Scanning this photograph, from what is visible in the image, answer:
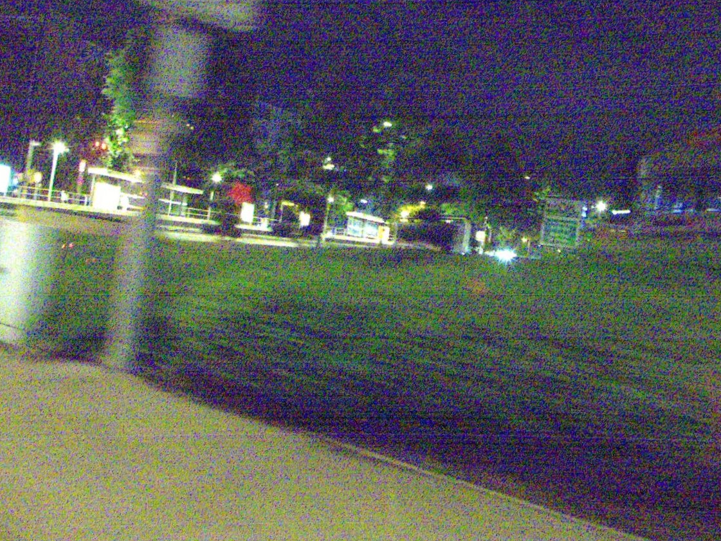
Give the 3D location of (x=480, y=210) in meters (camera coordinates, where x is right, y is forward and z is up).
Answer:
(11.88, 63.75, 5.85)

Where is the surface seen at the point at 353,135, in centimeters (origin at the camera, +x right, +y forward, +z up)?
(-53, 4188, 861)

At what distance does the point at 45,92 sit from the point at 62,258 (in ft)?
248

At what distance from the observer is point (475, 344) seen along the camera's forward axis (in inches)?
175

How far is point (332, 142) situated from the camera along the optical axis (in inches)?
1575

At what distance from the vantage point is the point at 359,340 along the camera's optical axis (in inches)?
189

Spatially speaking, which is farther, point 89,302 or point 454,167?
point 454,167

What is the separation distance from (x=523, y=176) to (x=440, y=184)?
55921 mm

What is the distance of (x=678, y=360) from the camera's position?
4281 millimetres

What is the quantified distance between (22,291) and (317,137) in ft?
113

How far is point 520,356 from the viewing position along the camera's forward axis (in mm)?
4304

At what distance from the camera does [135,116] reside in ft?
94.5

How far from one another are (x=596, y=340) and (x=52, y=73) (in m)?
85.1

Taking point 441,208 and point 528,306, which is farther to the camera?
point 441,208

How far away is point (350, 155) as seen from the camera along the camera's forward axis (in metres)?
40.3

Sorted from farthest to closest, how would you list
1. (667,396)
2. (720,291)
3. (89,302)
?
(89,302)
(720,291)
(667,396)

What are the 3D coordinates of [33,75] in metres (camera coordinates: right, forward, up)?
(-39.21, 73.38, 22.40)

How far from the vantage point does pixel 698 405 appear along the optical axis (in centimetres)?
393

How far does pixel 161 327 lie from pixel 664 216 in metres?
51.8

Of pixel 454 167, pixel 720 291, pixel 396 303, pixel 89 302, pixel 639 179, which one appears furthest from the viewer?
pixel 639 179

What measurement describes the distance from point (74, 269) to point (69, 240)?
245 centimetres

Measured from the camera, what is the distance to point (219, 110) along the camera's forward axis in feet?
95.8

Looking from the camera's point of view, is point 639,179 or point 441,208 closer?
point 441,208
